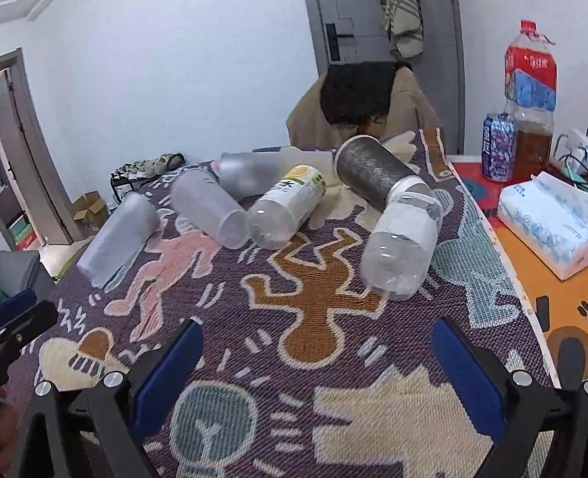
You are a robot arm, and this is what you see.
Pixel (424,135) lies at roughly 478 mm from the camera.
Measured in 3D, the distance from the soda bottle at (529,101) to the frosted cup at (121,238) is 704 mm.
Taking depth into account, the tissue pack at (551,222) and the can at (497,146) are 197 mm apart.
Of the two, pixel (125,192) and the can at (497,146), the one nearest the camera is the can at (497,146).
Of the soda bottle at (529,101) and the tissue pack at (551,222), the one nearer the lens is the tissue pack.
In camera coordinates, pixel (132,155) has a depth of 2009 mm.
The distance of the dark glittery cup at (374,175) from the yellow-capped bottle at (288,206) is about 118 mm.
